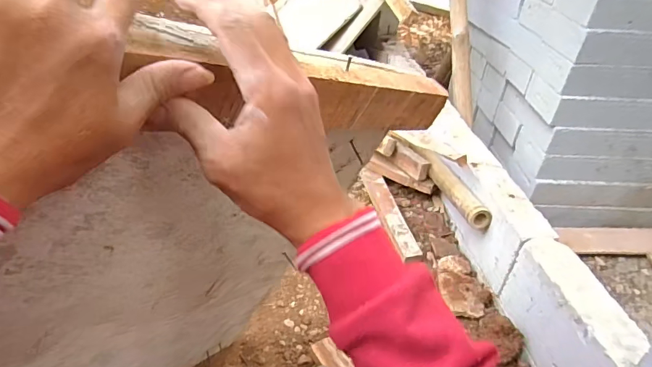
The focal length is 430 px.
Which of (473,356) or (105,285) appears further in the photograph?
(105,285)

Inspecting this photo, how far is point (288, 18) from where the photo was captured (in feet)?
8.25

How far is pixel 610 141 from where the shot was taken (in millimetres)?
1500

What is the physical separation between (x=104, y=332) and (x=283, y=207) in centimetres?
40.6

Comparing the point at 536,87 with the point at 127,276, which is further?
the point at 536,87

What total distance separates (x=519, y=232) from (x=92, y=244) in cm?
91.9

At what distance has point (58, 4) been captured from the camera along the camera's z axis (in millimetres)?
195

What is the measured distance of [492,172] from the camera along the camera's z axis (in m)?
1.24

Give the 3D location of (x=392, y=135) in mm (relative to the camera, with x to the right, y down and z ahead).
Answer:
(222, -160, 1455)

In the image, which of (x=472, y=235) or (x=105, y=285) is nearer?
(x=105, y=285)

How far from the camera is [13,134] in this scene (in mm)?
187

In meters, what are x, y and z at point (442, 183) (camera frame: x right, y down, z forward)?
(0.350, 0.001, 1.304)

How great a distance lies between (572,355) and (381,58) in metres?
1.61

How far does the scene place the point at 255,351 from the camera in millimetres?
914

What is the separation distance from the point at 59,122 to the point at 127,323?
425 mm

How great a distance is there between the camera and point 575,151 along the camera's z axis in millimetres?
1523

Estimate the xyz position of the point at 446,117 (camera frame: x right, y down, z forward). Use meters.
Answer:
(0.437, -0.242, 1.580)

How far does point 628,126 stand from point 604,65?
271 millimetres

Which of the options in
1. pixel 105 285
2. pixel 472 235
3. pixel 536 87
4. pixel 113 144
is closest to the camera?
pixel 113 144

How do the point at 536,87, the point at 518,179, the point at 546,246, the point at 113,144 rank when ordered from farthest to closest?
1. the point at 518,179
2. the point at 536,87
3. the point at 546,246
4. the point at 113,144

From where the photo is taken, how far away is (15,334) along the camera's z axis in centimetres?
43.0

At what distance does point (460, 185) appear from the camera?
119.7 centimetres

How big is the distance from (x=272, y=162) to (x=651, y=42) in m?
1.54
